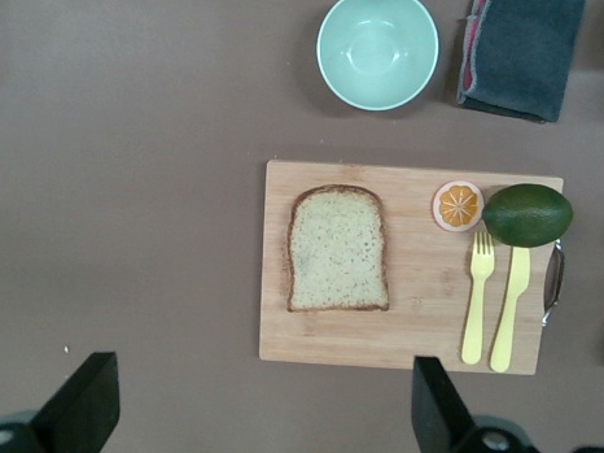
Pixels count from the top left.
Prompt: Does dragging the cutting board near 427,257 leftward take it away from the middle of the image?
Response: no

Prompt: If the image were flipped top to bottom before planning, on which side, right or left, would the cutting board near 427,257 appear?
Response: right

Prompt: Which gripper side, left or right, should face away from the darker crust for a sideways push, as the camera sees it?
Response: left

